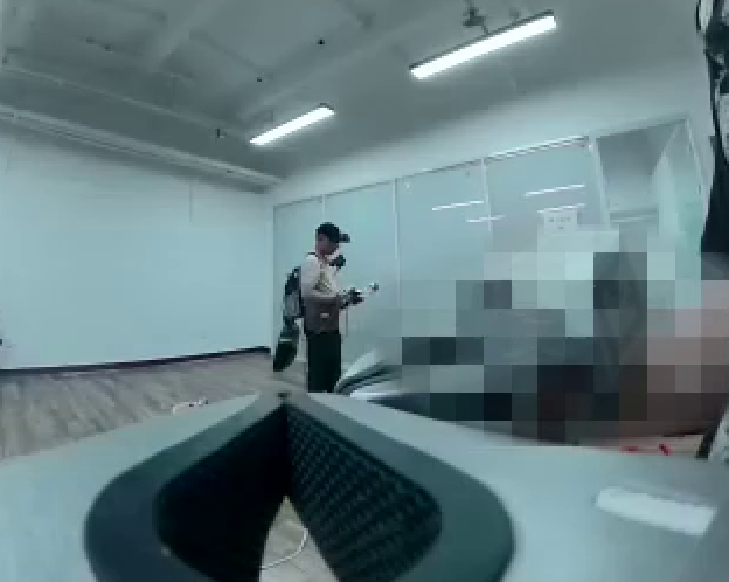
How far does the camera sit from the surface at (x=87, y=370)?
10.8 feet from the camera.
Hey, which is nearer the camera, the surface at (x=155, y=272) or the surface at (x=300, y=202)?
I'd say the surface at (x=155, y=272).
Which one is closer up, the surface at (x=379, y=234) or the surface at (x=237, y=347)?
It looks like the surface at (x=379, y=234) is nearer.
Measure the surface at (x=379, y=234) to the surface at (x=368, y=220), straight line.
It's about 0.8 feet.
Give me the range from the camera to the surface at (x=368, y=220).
I'd say 14.4 feet.
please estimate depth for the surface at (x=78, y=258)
Its depth is about 10.3 feet.
